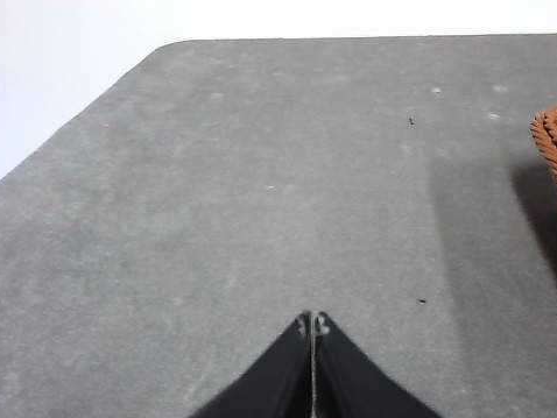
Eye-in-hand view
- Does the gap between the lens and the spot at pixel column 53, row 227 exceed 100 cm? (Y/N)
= N
